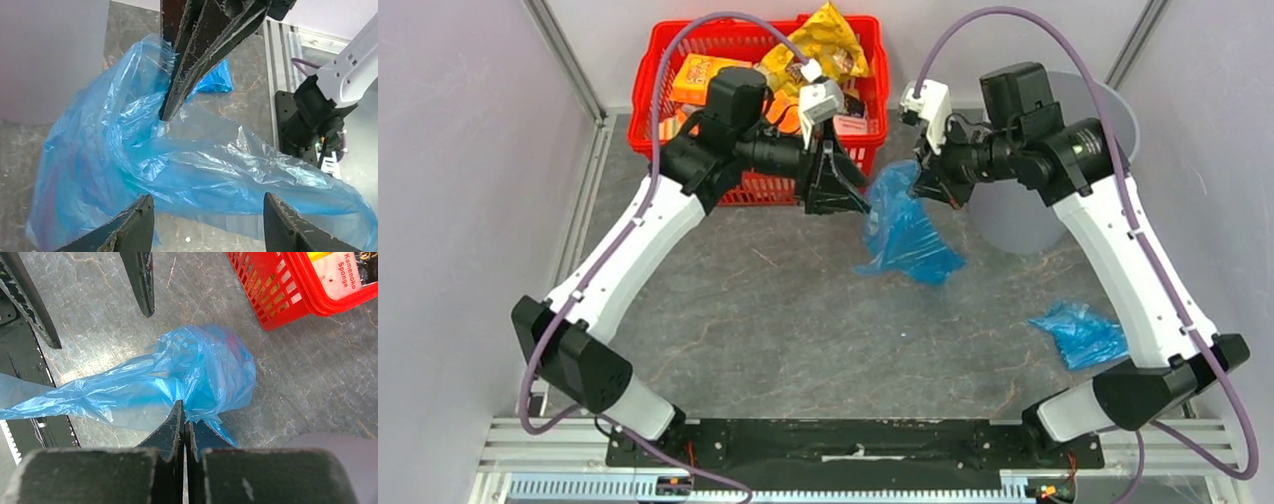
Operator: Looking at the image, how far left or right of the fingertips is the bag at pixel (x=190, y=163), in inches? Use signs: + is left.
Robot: +0.3
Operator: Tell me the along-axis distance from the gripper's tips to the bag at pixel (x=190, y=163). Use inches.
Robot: 1.1
